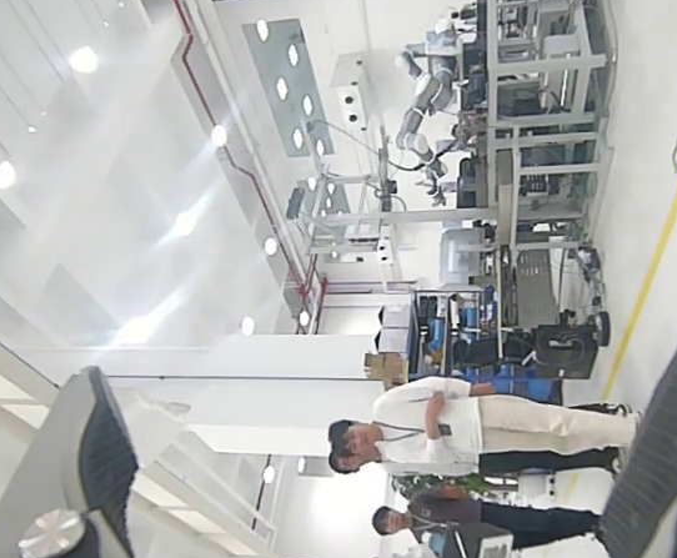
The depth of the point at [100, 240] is 7899 mm.
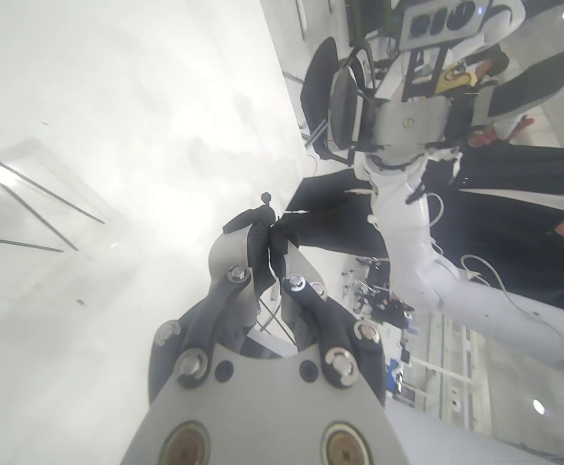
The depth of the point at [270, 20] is 1347 mm.
